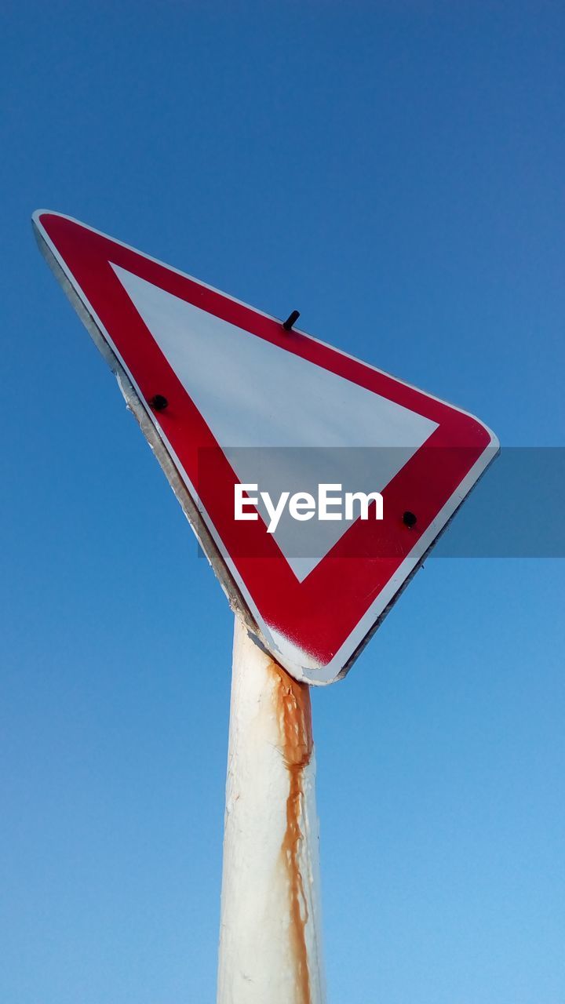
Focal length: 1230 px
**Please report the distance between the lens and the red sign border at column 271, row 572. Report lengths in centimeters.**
That's 166.4 cm.

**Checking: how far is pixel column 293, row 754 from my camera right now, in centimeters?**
I'd estimate 159.8 cm.

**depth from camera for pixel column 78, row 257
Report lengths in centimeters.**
The camera is 187.9 cm from pixel column 78, row 257.

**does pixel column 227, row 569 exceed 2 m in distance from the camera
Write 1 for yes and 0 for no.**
0

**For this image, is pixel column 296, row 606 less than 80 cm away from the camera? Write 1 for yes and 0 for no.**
0

